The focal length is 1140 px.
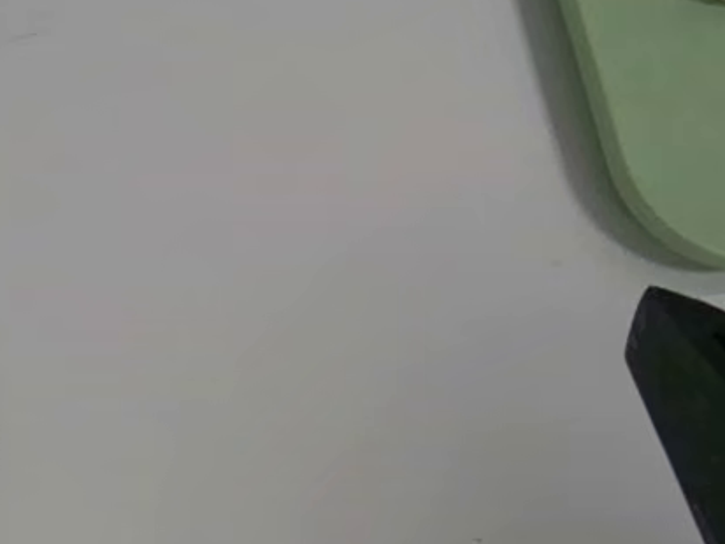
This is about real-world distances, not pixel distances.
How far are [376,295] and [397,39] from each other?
75mm

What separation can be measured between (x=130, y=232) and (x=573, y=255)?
0.117 m

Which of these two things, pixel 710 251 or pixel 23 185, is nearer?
pixel 23 185

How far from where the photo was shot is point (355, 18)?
32.3cm

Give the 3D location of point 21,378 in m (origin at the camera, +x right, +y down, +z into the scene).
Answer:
(-0.081, 0.025, 0.262)

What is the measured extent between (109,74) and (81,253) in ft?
0.167

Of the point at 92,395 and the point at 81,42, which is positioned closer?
the point at 92,395

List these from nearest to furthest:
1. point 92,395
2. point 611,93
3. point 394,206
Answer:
1. point 92,395
2. point 394,206
3. point 611,93

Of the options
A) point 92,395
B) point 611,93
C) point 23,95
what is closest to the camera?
point 92,395

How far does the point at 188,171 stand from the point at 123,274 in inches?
1.32

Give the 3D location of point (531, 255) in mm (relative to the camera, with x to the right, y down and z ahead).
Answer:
(42, -4, 314)

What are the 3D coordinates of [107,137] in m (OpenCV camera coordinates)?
(-0.066, -0.035, 0.289)

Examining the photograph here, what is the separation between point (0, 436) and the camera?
0.255 metres

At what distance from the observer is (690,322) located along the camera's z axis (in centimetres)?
12.1

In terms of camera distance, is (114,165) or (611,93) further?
(611,93)

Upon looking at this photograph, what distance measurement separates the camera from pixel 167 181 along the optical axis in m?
0.290

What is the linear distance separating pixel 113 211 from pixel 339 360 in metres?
0.068

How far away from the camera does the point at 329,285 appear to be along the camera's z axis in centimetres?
29.4

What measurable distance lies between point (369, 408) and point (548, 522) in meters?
0.052

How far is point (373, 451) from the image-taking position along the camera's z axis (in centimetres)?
28.3

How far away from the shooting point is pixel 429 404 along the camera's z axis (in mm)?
291

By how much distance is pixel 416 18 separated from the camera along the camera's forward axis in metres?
0.329

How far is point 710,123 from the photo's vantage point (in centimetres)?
34.2
